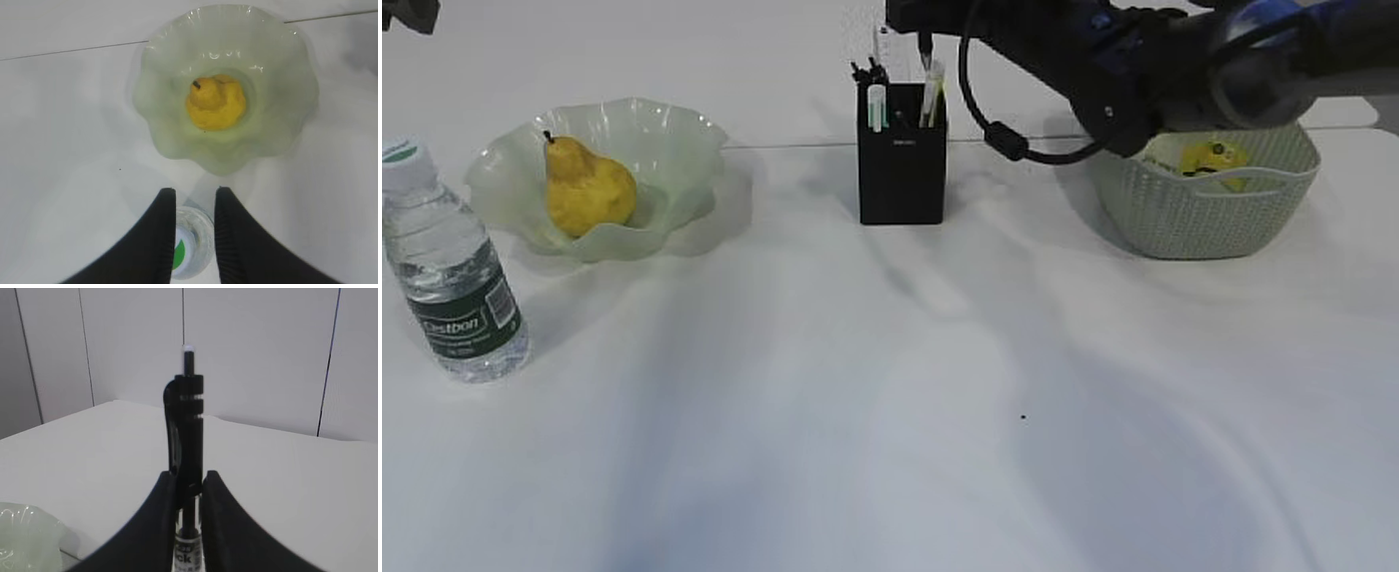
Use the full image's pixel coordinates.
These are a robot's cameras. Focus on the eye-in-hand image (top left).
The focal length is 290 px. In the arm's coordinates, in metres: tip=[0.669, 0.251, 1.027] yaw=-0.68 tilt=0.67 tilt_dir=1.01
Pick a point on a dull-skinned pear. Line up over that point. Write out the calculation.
Dull-skinned pear: at (217, 101)
Going straight down, the gripper lands at: (207, 215)
Offset right in the image ≈ 0.011 m
Offset up in the image ≈ 0.122 m
Image right, in the arm's axes = (cos(yaw), sin(yaw)) = (cos(-0.68), sin(-0.68)) = (0.778, -0.629)
Image up, in the arm's axes = (-sin(yaw), cos(yaw)) = (0.629, 0.778)
Move = offset right × image right + offset up × image up = 0.011 × (0.778, -0.629) + 0.122 × (0.629, 0.778) = (0.085, 0.088) m
Target = tip + move = (0.669, 0.251) + (0.085, 0.088) = (0.754, 0.339) m
Distance to move = √(0.085² + 0.088²) = 0.122 m
Lined up to begin with (within 0.02 m)? 0.122 ≥ 0.02, so no
